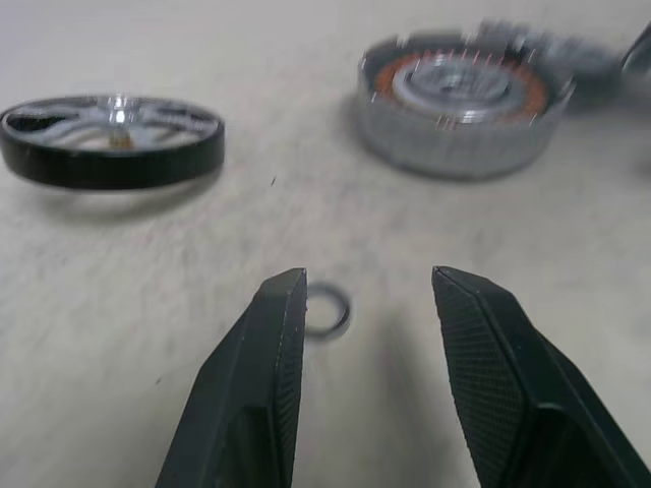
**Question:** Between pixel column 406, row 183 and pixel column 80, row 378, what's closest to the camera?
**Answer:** Pixel column 80, row 378

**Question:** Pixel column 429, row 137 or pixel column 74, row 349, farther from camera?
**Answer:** Pixel column 429, row 137

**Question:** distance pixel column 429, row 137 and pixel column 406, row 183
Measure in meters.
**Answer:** 0.022 m

